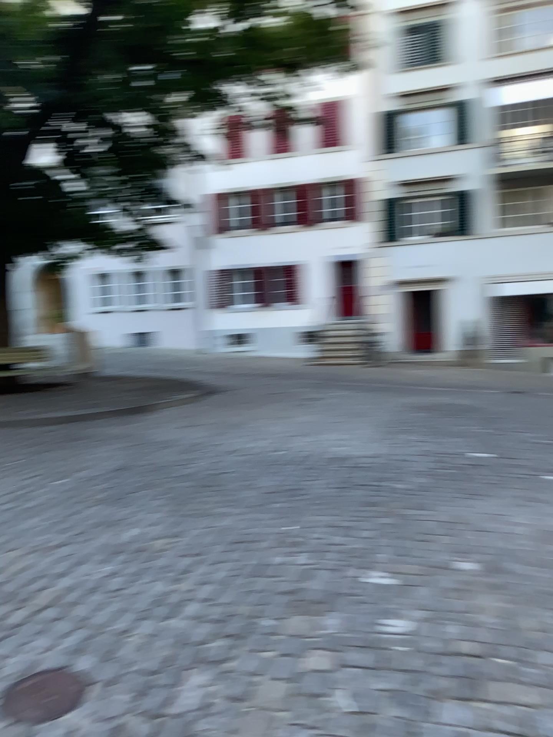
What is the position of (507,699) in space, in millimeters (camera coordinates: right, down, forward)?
(790, 1157, 2080)

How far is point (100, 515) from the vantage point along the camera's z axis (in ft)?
13.4

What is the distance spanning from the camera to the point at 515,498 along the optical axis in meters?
4.34

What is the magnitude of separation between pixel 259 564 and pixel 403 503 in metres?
1.39

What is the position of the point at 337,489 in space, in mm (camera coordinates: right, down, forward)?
(464, 970, 4586)

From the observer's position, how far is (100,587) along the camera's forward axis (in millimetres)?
2979

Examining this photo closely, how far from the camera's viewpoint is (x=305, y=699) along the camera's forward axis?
2098 millimetres

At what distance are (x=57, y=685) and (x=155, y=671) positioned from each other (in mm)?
346

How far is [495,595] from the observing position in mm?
2830

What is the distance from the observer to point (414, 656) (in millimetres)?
2334

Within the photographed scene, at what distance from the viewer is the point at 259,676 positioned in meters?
2.23

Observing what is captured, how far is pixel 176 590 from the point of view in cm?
293

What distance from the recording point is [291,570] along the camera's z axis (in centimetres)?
314

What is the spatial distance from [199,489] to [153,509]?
545 millimetres

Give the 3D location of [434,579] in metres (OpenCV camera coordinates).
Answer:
(0.79, 1.08, 3.02)
